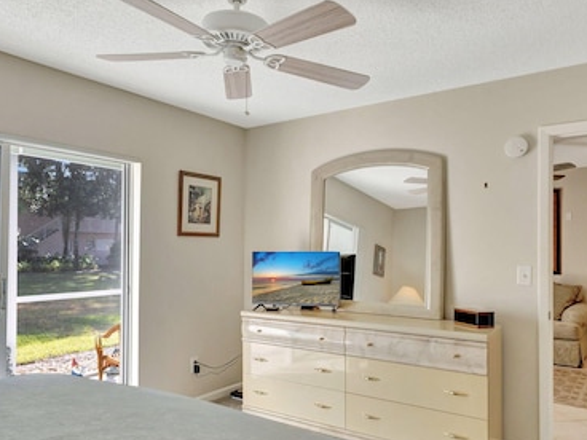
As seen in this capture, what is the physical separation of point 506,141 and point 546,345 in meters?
1.34

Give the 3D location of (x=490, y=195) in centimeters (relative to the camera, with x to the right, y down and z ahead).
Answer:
(133, -17, 334)

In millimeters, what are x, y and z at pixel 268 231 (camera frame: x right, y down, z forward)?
(-233, 111, 4427)

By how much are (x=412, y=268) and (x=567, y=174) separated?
4.09 metres

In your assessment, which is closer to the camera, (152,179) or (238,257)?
(152,179)

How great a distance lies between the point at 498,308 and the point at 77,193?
9.87ft

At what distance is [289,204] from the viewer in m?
4.31

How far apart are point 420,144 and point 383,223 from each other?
66 centimetres

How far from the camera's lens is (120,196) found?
12.0 ft

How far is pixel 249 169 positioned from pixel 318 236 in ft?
3.39

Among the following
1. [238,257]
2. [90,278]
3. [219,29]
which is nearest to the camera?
[219,29]

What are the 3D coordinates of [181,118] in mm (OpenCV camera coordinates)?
(-938, -839, 3986)

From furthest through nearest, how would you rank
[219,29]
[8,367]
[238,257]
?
[238,257] > [8,367] > [219,29]

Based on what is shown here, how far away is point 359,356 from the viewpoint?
328 centimetres

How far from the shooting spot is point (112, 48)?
2.73 metres

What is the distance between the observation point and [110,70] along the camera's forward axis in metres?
3.11

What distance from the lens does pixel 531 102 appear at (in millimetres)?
3205

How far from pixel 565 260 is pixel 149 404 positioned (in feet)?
20.5

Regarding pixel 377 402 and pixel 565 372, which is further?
pixel 565 372

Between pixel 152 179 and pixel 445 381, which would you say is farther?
pixel 152 179

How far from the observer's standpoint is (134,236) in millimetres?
3660

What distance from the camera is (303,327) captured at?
353cm

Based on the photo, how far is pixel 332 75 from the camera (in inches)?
88.1
